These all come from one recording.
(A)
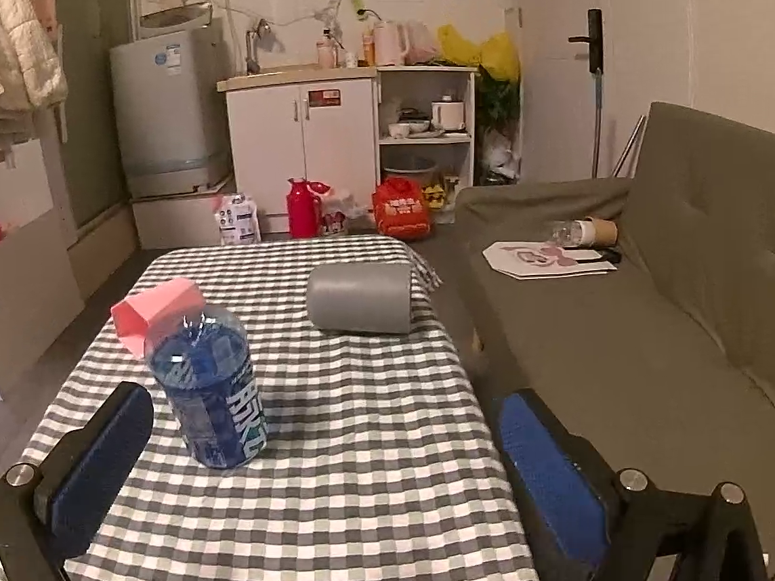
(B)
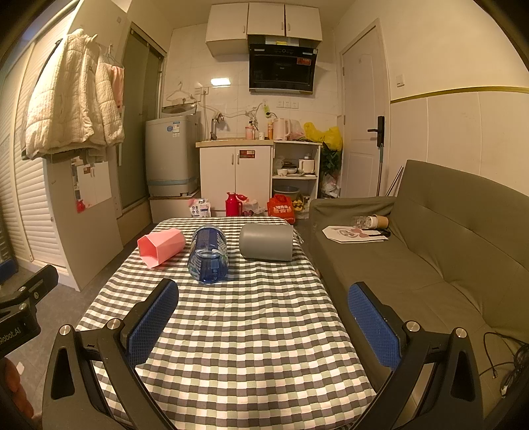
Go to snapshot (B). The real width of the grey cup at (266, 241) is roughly 7.0 centimeters.
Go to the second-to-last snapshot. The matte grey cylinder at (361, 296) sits 39.7 centimeters from the camera.
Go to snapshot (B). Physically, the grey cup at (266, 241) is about 10.1 centimeters in length.
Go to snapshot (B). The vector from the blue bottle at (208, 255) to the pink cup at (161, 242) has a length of 11.5 centimeters.
